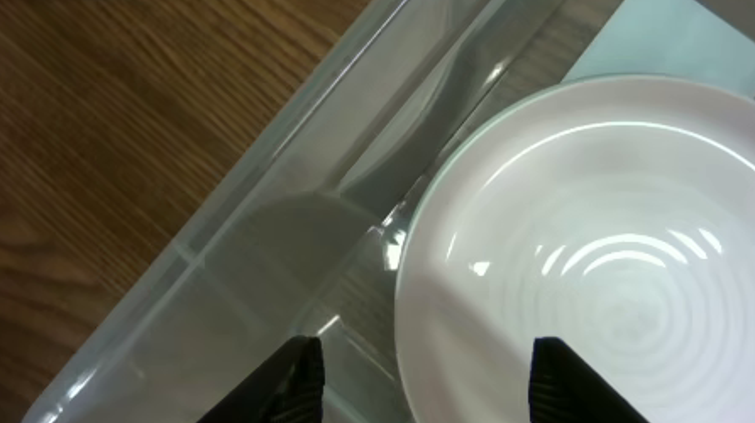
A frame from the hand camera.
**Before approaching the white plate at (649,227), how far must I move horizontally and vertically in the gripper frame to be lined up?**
right: 97 mm, down: 47 mm

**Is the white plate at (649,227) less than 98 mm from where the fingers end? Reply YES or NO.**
NO

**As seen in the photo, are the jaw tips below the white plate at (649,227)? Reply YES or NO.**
YES

